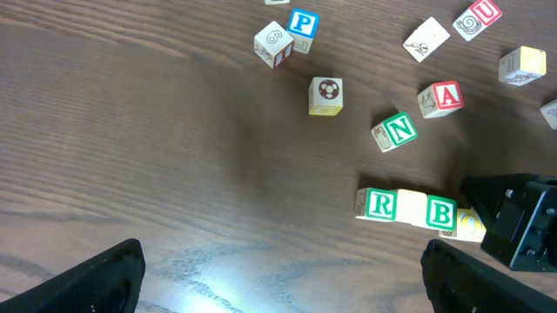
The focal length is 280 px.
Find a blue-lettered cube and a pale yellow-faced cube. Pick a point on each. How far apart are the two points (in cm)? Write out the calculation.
Blue-lettered cube: pixel (305, 20), depth ≈ 29.6 cm
Pale yellow-faced cube: pixel (325, 87), depth ≈ 28.3 cm
Gap across the image ≈ 7.6 cm
Depth gap = 29.6 - 28.3 = 1.3 cm
Total distance = sqrt(gap across the image^2 + depth gap^2) = sqrt(7.6^2 + 1.3^2) = 7.7 cm
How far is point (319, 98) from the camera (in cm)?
28.1
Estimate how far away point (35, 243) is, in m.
0.262
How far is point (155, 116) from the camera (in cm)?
29.4
